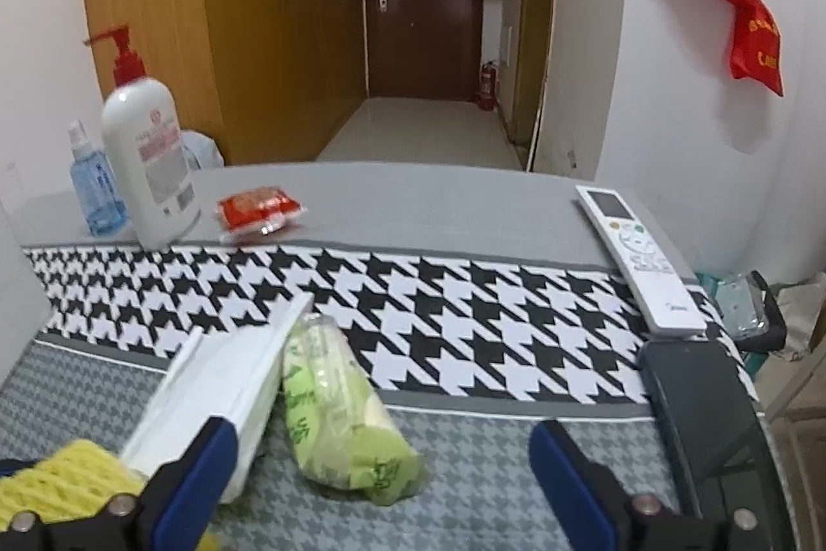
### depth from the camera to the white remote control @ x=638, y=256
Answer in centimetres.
25.0 cm

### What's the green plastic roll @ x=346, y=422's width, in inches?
1.7 in

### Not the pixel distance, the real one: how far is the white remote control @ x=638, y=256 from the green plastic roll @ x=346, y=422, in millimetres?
243 mm

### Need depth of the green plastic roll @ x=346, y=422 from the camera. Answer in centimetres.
14.9 cm

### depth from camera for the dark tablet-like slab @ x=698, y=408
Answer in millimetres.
165 mm

